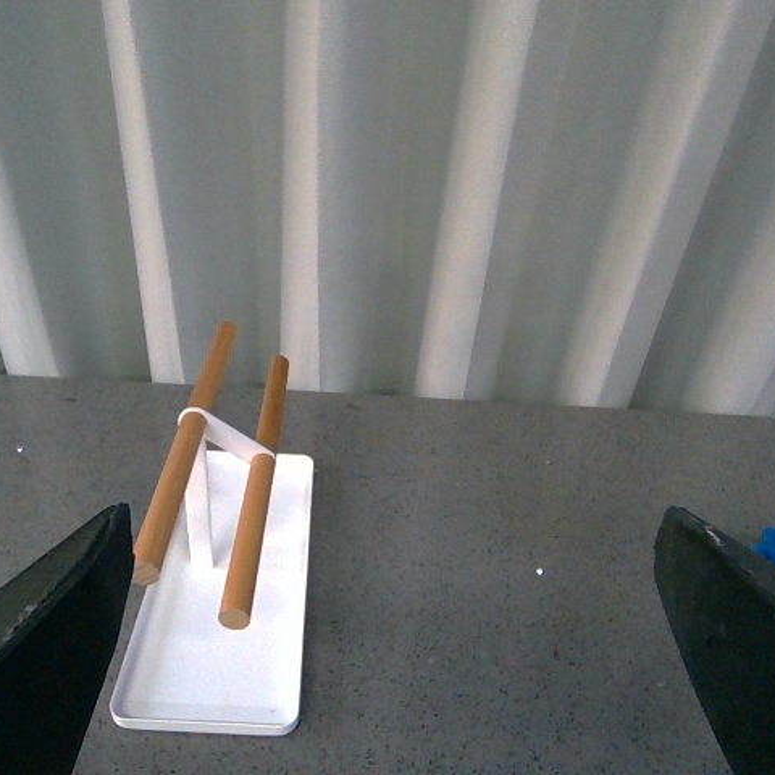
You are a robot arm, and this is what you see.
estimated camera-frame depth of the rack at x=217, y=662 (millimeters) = 402
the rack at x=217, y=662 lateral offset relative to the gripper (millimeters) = 77 to the left
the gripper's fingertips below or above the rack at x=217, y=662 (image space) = above
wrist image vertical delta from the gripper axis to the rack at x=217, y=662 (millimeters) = 276 down
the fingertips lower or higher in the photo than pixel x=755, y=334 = lower
